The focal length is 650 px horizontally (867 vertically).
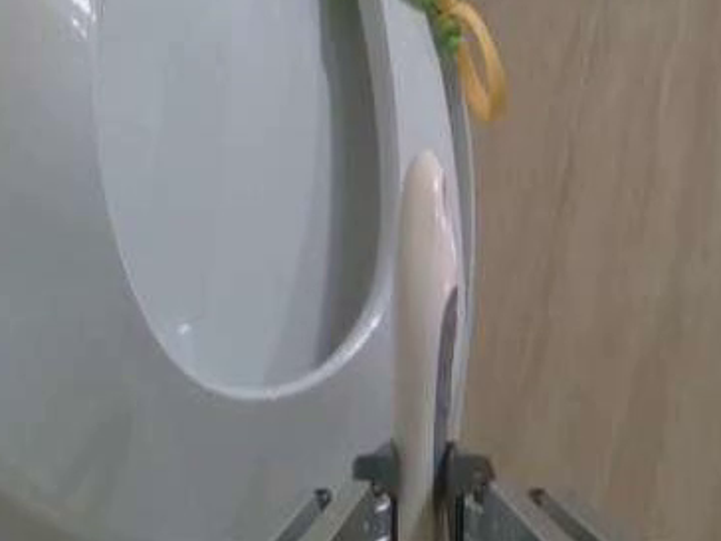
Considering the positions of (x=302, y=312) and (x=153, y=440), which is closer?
(x=153, y=440)

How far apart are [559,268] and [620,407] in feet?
0.529

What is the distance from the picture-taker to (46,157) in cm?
25.6

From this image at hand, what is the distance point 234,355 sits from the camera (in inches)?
15.93

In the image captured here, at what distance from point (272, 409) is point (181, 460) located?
0.049m

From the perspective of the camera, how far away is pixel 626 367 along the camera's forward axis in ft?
2.295

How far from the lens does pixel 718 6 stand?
76.8 centimetres

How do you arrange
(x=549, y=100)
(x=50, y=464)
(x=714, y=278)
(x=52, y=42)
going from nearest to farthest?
(x=52, y=42) → (x=50, y=464) → (x=714, y=278) → (x=549, y=100)

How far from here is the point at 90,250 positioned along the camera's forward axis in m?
0.271

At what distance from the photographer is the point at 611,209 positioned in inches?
30.59

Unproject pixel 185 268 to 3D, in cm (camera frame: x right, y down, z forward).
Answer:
(-10.5, -0.1, 39.5)

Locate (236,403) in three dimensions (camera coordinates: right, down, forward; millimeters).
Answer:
(-62, 50, 329)

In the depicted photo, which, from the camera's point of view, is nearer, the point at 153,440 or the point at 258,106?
the point at 153,440

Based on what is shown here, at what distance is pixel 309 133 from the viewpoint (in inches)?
18.37

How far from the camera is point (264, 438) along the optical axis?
35.0 centimetres

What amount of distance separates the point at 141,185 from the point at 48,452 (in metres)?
0.132

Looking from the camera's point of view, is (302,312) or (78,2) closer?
(78,2)

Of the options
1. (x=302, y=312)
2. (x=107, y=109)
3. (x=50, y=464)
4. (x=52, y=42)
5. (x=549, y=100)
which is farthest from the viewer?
(x=549, y=100)

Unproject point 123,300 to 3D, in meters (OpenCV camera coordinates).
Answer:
(-0.102, 0.009, 0.284)

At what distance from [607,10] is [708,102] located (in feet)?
0.651

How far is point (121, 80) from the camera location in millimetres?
370

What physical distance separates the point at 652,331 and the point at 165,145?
542 mm

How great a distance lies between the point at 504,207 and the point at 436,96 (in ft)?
1.382
